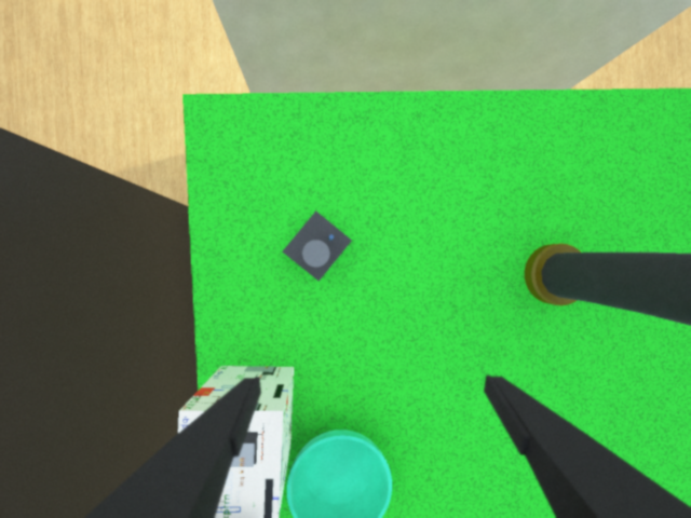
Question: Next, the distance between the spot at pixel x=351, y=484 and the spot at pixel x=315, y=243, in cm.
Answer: 33.9

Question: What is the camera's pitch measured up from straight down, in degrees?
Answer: 5

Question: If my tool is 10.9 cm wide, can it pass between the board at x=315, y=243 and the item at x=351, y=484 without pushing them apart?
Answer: yes

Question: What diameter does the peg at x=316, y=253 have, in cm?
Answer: 3.3

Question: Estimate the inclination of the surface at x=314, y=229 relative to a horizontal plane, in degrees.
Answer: 0

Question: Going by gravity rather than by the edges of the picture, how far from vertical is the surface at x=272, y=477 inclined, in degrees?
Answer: 90

